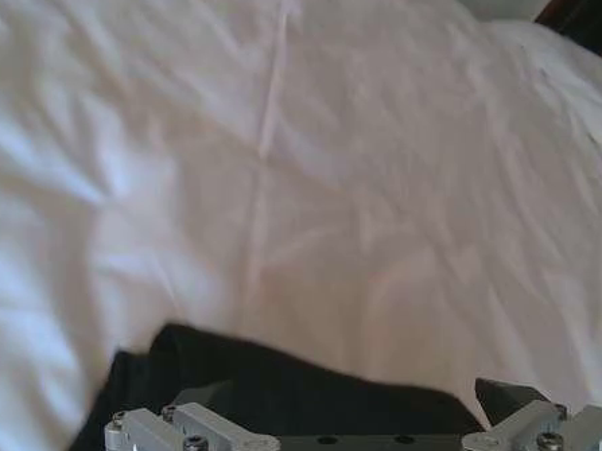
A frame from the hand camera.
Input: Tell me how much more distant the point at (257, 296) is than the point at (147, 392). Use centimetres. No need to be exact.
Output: 9 centimeters
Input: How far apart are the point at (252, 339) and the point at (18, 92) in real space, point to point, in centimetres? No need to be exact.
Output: 23 centimeters
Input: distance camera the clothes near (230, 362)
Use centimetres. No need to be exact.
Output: 30 centimeters
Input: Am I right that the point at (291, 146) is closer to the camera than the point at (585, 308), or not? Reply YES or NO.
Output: YES
